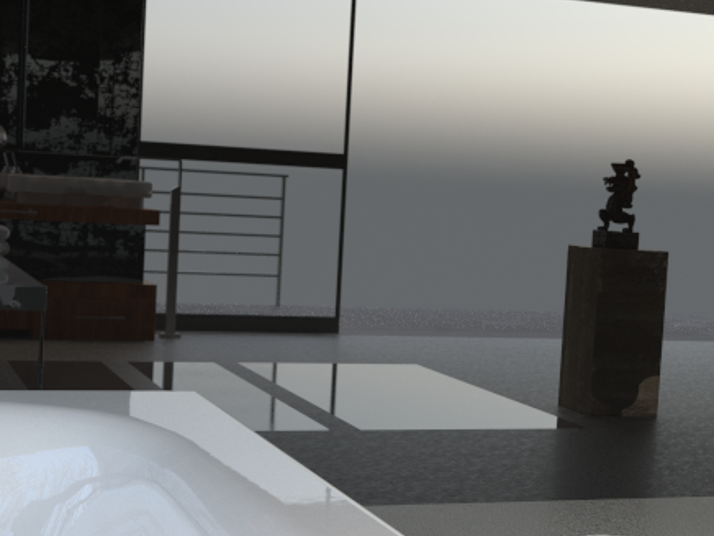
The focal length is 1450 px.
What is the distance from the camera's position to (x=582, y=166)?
4236mm

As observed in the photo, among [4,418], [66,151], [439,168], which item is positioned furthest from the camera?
[439,168]

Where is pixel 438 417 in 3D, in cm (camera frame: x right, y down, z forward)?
(23, 43, 414)

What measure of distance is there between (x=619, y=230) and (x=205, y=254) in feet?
4.10

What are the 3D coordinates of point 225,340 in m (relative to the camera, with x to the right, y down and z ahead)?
(-0.35, 0.19, 3.93)

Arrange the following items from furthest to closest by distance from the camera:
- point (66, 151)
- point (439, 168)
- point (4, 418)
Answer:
point (439, 168) > point (66, 151) > point (4, 418)

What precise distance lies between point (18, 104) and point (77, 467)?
164cm

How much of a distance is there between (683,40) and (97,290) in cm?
187

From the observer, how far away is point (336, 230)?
4.01 metres

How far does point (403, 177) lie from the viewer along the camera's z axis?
4060 millimetres

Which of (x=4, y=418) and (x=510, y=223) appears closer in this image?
(x=4, y=418)

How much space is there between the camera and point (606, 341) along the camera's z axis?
14.1 feet

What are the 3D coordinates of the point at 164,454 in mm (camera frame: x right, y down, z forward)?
(-285, 277, 2161)

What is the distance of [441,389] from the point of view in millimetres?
4142

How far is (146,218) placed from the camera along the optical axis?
12.6ft

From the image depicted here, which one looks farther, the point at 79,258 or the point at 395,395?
the point at 395,395

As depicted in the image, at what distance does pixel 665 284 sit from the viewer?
4354 mm

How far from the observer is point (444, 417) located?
4.15m

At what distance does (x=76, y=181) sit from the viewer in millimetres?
3775

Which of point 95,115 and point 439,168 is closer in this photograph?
point 95,115

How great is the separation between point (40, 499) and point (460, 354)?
2.00 meters

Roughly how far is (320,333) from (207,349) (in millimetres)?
319

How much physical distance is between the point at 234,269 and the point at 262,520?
2231 mm
